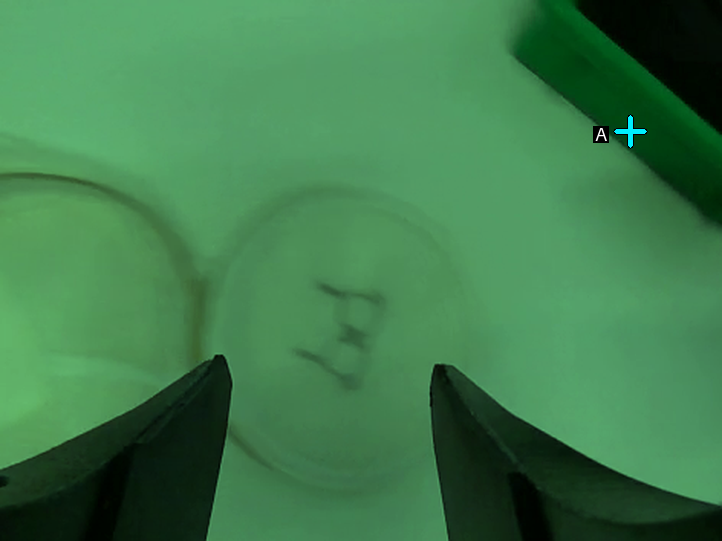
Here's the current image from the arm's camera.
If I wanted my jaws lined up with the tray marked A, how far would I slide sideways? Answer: 0.184 meters to the right
